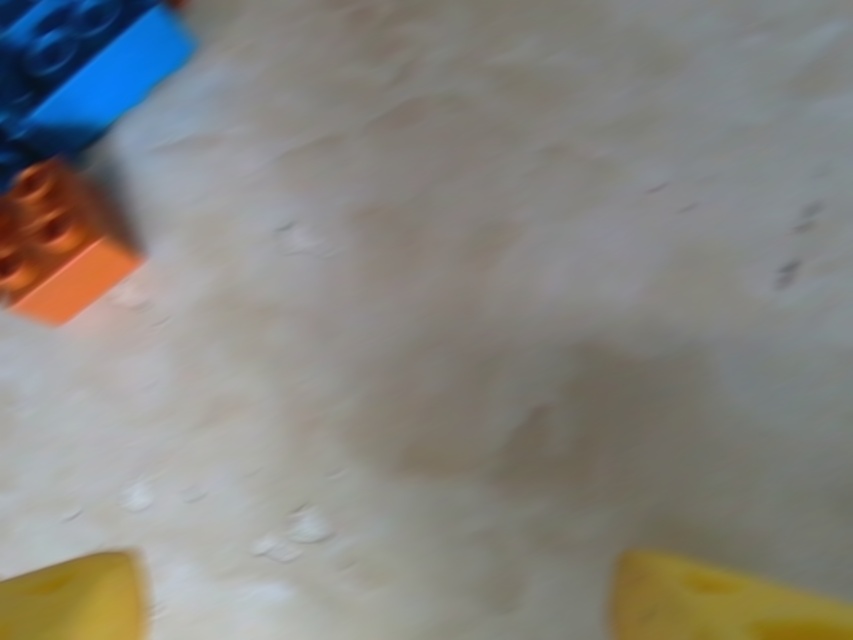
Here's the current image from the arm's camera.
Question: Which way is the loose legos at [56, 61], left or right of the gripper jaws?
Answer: My answer: left.

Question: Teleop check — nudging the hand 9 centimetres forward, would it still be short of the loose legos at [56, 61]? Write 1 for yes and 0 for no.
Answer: 1

